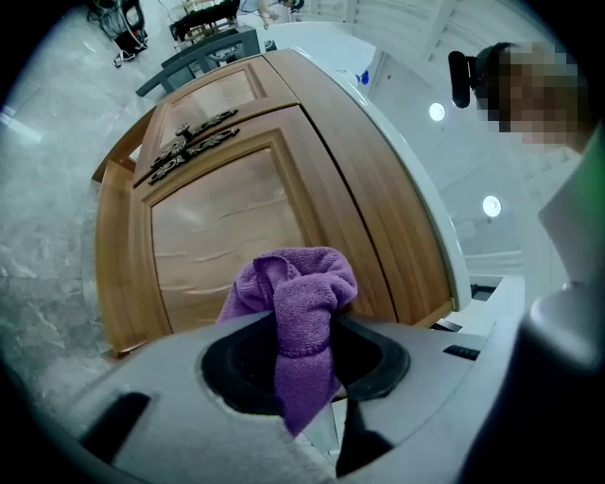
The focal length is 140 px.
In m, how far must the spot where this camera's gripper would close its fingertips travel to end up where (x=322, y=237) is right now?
0.055

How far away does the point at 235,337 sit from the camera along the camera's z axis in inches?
2.40

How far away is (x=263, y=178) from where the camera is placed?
0.133m

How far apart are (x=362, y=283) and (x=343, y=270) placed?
0.077ft

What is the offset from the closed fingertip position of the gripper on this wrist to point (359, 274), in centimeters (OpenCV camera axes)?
(3.9, -2.4, 0.0)

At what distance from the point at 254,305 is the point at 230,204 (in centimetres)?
9.6

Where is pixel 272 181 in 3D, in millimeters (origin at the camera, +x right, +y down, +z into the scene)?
(-29, -56, 132)

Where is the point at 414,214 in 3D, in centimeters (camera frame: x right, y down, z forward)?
(11.0, -2.4, 11.8)

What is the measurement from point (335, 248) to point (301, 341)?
73mm

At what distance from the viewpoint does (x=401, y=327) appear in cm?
6.4

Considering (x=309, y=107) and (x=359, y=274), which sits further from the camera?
(x=309, y=107)

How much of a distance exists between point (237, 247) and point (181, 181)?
114mm

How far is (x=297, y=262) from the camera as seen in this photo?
0.107 meters

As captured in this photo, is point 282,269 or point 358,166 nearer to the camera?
point 282,269

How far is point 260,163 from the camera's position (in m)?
0.136

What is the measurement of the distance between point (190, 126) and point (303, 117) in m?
0.174

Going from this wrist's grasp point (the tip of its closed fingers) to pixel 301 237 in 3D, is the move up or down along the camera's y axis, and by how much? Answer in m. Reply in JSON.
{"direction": "up", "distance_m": 0.054}

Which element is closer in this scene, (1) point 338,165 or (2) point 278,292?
(2) point 278,292

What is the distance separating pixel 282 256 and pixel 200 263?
0.284 ft

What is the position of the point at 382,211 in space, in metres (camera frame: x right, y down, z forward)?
(0.073, -0.025, 0.119)

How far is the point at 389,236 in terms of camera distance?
0.380 feet

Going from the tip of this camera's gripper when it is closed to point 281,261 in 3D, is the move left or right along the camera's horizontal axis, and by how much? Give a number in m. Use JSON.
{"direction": "left", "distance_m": 0.023}

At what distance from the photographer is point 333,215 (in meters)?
0.119

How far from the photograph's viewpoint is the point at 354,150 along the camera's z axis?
0.129 meters

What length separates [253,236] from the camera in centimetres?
12.4
